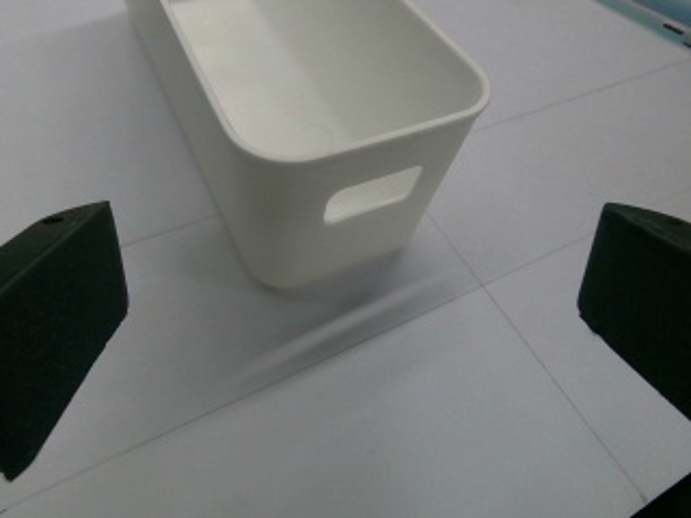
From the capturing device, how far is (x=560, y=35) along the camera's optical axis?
369mm

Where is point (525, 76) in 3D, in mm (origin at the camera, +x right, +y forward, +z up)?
(126, 335, 129)

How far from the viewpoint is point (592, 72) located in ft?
1.137

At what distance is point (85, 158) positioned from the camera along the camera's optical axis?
9.75 inches

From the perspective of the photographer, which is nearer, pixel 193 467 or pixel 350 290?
pixel 193 467

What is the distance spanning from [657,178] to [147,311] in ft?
0.989

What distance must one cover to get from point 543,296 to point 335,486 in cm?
13.6

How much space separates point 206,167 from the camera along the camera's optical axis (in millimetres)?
227

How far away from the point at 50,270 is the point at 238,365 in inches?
5.45

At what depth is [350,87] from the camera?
0.265 metres

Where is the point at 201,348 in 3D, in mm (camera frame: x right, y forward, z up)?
(-62, 199, -39)

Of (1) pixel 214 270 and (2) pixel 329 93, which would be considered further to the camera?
(2) pixel 329 93

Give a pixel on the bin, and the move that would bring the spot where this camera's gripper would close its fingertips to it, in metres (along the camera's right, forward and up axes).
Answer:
[318, 119], offset (-0.016, 0.176, 0.080)

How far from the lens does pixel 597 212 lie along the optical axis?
10.69 inches

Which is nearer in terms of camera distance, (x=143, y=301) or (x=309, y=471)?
(x=309, y=471)

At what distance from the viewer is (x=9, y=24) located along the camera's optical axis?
0.301 metres

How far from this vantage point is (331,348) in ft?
0.680

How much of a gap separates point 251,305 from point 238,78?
0.162 meters
